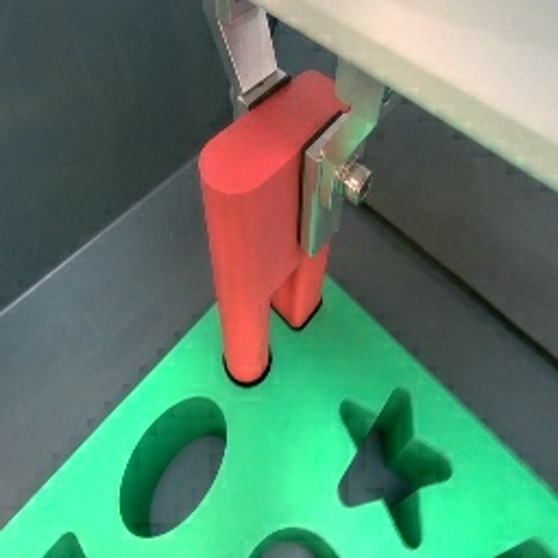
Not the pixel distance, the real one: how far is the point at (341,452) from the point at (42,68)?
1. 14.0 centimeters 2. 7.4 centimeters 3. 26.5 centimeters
3
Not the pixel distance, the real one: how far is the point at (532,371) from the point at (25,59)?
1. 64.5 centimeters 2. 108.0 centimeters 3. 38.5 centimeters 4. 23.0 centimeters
3
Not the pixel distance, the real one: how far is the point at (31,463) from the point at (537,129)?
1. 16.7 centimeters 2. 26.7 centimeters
2
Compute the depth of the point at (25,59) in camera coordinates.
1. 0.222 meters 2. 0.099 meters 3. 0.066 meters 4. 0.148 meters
1
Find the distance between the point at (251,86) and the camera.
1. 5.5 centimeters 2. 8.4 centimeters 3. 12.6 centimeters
3
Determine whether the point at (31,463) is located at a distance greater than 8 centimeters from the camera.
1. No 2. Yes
2
